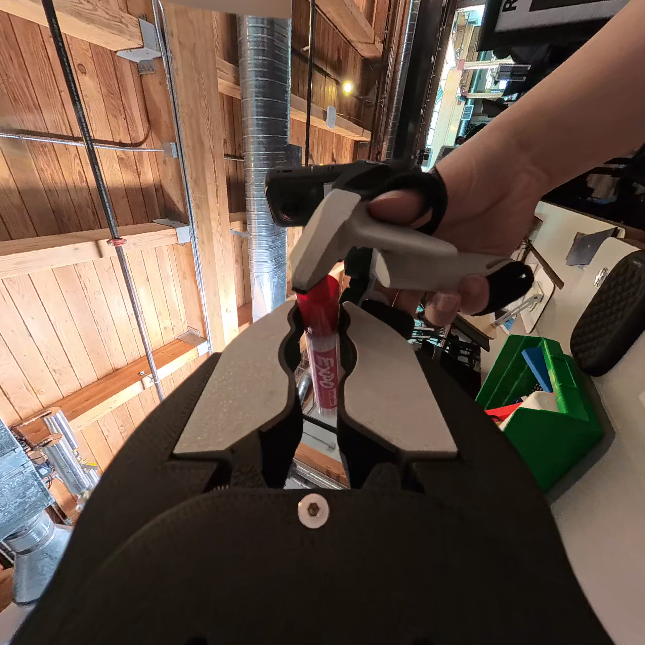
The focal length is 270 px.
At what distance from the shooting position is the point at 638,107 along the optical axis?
13.5 cm

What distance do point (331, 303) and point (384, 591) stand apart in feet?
0.292

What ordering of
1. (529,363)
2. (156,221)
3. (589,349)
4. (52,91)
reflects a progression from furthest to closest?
(156,221) → (52,91) → (529,363) → (589,349)

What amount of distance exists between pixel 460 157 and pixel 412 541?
0.187 meters

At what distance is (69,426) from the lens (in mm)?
1932

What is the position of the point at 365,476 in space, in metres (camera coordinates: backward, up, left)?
(-0.343, -0.195, -0.055)

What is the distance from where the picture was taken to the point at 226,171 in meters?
3.014

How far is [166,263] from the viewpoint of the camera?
2.668 metres

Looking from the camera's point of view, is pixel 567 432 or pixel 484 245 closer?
pixel 484 245

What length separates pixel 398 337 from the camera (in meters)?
0.102

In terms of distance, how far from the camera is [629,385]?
343 mm

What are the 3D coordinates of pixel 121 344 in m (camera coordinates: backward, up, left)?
(-2.508, -0.207, 1.867)

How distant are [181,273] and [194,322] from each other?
1.878 feet

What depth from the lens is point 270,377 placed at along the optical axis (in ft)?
0.273

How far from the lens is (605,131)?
0.475 ft

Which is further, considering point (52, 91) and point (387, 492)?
point (52, 91)

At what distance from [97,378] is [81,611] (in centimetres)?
311.4

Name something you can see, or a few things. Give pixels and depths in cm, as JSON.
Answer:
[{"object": "green bin", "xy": [544, 419], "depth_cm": 37.2}, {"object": "marker", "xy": [324, 370], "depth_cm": 14.7}]
